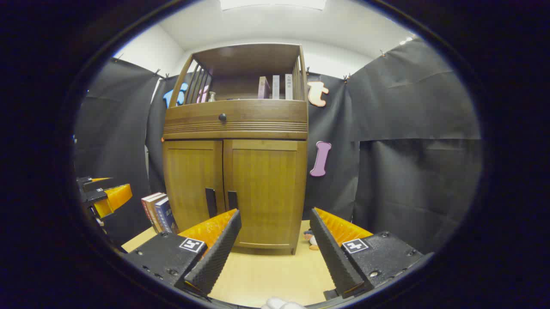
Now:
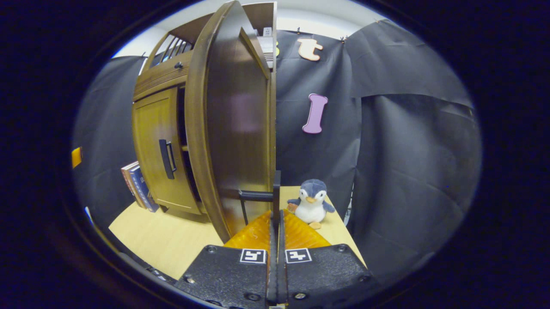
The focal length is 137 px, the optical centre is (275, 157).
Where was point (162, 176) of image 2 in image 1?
[199, 216]
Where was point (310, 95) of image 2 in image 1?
[317, 143]
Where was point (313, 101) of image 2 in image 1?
[320, 149]
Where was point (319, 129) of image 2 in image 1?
[323, 173]
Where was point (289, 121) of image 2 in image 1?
hidden
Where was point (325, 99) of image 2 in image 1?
[329, 146]
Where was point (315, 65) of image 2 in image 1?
[322, 111]
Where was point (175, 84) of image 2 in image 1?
[220, 138]
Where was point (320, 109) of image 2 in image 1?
[325, 155]
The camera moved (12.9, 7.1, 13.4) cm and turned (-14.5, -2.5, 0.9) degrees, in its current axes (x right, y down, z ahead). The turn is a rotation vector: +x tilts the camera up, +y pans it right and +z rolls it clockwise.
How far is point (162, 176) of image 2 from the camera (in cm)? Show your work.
Same point in image 1: (199, 216)
Lens distortion: too large to triangulate
Depth by eye ≈ 37.1 cm
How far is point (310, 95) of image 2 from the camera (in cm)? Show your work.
Same point in image 1: (317, 143)
Lens distortion: too large to triangulate
Depth by eye ≈ 78.7 cm
